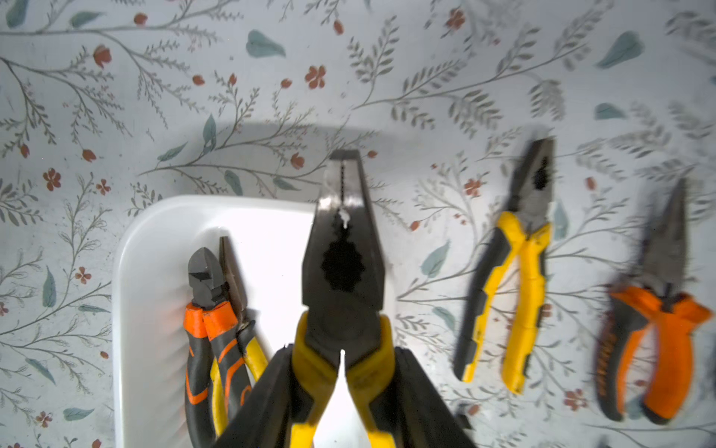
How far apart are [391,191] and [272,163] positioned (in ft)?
0.315

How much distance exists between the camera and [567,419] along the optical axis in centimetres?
20.4

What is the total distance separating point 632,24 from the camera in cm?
17.5

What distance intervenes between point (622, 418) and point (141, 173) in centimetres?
41.0

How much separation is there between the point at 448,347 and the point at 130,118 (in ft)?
1.011

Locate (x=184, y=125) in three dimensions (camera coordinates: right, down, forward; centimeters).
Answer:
(-13.0, -7.0, 20.0)

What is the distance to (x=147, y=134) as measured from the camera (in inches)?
7.96

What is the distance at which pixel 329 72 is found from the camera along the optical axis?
19.0 centimetres

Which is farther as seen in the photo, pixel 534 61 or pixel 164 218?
pixel 534 61

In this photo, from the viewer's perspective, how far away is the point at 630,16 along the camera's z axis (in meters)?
0.175

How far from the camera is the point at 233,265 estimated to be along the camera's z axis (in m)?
0.202

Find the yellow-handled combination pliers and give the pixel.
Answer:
[343, 248]

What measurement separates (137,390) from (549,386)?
0.991 ft

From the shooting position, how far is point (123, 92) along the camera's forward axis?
0.656 feet

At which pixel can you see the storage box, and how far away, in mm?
[155,248], 157 mm

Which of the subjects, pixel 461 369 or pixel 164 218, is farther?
pixel 461 369

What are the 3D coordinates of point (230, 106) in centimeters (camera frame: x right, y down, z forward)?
(-9.1, -8.2, 19.7)

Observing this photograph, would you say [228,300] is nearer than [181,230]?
No

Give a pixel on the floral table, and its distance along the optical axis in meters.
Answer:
[116,116], 0.202 meters

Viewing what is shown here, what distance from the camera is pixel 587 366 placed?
0.199m
